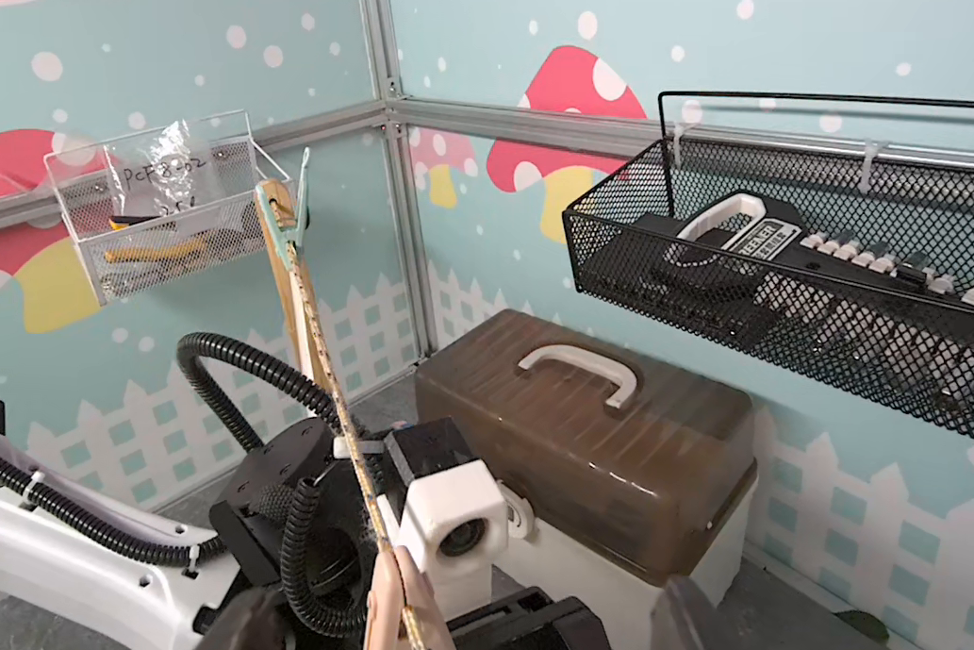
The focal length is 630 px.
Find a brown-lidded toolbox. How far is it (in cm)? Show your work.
Pixel: (612, 435)
Endpoints: (451, 345), (735, 511)
Size in the image = sqrt((735 - 451)^2 + (511 - 345)^2) = 329 px
Actual size: about 32.5 cm
Distance = focal length * actual size / size in the image = 630 * 32.5 / 329 = 62.2 cm
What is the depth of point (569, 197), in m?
0.802
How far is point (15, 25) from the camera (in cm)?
71.2
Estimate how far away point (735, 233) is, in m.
0.551
